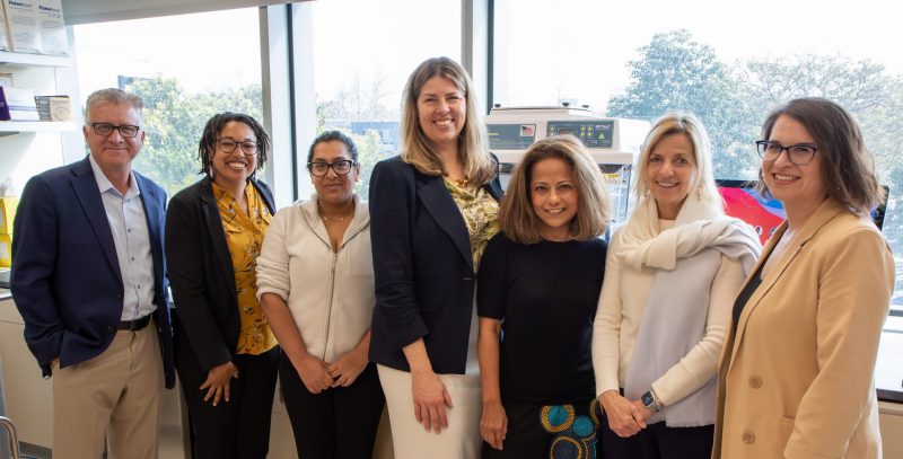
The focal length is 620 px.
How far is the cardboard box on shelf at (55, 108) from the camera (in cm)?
306.2
